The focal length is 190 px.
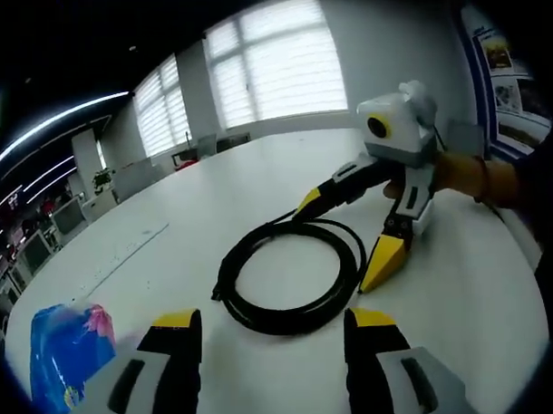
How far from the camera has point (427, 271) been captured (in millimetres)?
125

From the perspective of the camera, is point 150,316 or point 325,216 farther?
point 325,216

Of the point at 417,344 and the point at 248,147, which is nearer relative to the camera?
the point at 417,344

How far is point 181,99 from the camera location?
2673 millimetres

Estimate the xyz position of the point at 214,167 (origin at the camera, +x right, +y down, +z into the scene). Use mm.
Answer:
(-255, -167, 755)

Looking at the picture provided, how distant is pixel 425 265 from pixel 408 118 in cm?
13.4

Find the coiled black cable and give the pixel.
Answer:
(290,278)

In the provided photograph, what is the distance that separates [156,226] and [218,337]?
0.947 ft

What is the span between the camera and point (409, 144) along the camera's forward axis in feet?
0.445

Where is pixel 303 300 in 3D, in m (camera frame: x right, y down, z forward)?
(0.021, 0.072, 0.135)

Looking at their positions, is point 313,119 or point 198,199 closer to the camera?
point 198,199

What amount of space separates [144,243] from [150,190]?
54.1 centimetres

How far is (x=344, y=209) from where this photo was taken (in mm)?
249

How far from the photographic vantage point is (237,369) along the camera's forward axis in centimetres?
8.9

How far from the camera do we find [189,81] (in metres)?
2.383

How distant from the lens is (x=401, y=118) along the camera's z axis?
0.424ft

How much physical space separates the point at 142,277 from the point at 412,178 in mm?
322

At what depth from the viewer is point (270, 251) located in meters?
0.198
